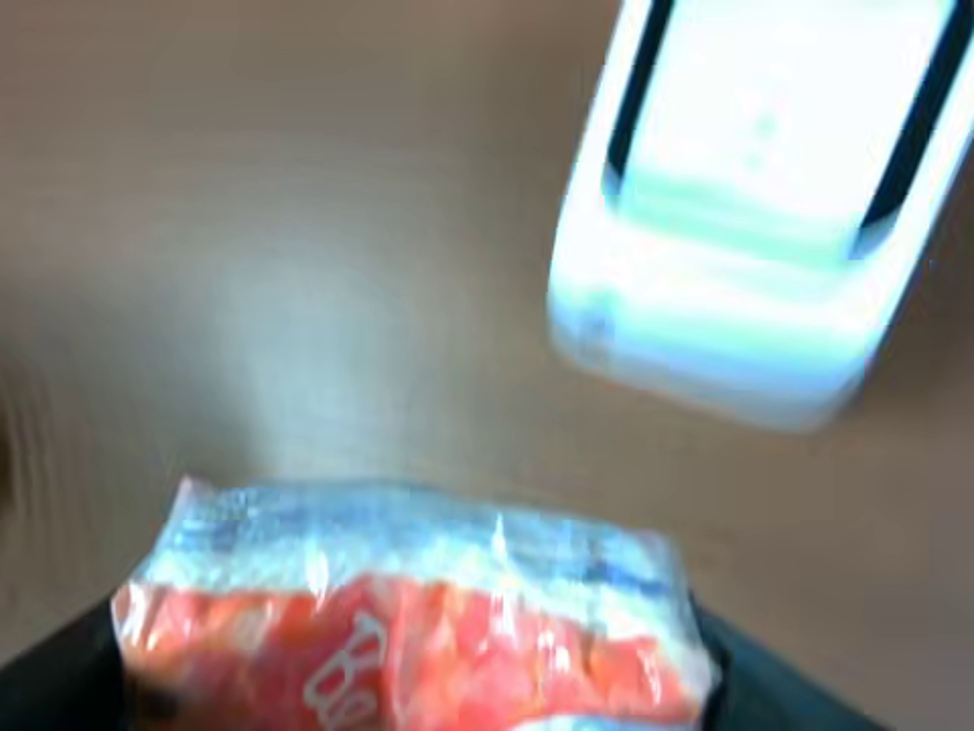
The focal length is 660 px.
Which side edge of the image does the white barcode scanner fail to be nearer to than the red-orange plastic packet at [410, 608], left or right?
Left.
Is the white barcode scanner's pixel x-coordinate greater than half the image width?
Yes.
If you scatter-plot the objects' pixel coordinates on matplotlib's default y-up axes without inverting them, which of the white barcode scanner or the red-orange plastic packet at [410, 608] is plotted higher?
The red-orange plastic packet.
